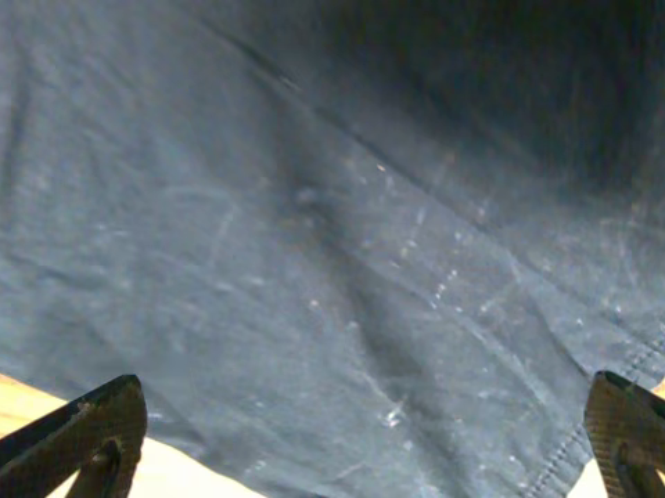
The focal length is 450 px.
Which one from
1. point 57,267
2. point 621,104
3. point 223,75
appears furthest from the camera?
point 57,267

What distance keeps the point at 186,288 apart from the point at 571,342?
5.48 inches

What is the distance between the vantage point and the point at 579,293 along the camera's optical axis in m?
0.144

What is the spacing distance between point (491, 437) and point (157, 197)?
150 mm

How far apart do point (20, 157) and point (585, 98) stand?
0.629 feet

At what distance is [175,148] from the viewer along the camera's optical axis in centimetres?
15.7

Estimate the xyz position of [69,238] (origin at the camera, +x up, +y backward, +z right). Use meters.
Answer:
(0.004, -0.174, -0.098)

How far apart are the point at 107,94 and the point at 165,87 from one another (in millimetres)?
21

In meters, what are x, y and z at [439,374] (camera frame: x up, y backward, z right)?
(-0.046, -0.161, 0.039)

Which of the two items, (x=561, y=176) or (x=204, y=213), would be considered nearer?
(x=561, y=176)

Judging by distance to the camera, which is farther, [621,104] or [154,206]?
[154,206]

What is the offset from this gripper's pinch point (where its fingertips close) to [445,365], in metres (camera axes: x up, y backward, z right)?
(-0.008, -0.065, 0.035)

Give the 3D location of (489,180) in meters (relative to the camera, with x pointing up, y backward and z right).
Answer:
(0.022, -0.140, 0.050)

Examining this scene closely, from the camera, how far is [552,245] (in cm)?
14.2

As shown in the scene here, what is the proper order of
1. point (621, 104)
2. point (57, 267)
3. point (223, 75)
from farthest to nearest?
point (57, 267) → point (223, 75) → point (621, 104)

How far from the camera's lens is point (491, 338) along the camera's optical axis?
0.154m

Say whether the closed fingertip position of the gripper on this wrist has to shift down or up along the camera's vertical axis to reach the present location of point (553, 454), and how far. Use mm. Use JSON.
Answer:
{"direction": "down", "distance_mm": 42}

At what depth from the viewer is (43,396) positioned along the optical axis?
0.654 feet

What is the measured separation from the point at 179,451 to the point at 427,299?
0.126 m

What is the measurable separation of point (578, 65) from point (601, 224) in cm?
4.9

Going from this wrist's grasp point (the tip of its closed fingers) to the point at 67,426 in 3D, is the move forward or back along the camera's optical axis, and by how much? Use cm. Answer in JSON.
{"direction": "back", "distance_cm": 2.0}

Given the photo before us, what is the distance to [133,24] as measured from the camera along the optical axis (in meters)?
0.149

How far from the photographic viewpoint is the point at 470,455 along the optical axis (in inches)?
6.61

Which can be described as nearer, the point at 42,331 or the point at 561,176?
the point at 561,176

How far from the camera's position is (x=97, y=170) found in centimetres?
16.4

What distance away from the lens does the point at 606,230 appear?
0.137m

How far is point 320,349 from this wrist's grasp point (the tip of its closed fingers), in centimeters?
7.4
